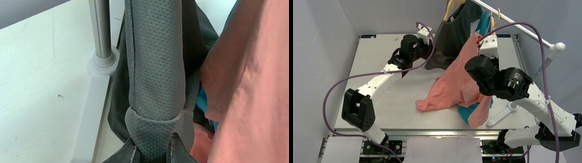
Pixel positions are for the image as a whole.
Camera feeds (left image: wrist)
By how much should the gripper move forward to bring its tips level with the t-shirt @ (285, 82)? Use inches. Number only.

3

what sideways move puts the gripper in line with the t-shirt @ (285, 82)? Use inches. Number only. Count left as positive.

-5

